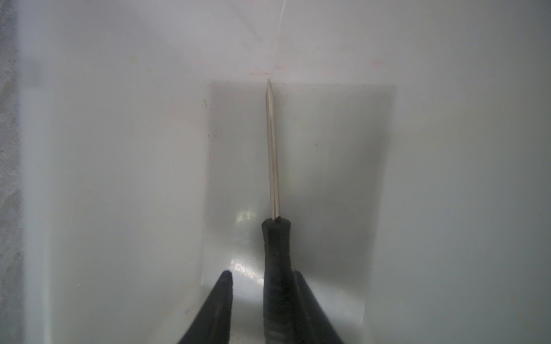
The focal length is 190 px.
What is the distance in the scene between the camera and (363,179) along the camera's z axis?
10.3 centimetres

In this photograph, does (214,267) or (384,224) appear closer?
(384,224)

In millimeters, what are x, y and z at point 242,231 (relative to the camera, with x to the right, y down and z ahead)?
(-16, 34, 118)

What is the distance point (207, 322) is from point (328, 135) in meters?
0.093

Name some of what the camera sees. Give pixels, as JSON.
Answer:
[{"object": "bin", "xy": [119, 178]}, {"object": "screwdriver", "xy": [276, 237]}]

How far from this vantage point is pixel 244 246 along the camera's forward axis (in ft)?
0.391

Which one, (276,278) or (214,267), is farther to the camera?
(214,267)

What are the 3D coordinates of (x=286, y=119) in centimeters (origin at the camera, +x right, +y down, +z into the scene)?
(1.0, -2.7, 10.8)

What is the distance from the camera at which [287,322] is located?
0.087m

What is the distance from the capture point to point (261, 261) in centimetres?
11.9

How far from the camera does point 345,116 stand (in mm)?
102

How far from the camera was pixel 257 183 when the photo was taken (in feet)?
0.374

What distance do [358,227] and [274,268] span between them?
5.0cm

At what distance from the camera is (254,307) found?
0.398 ft

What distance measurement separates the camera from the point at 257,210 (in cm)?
11.6

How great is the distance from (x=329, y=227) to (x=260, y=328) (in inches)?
2.96

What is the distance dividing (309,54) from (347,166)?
0.059 m
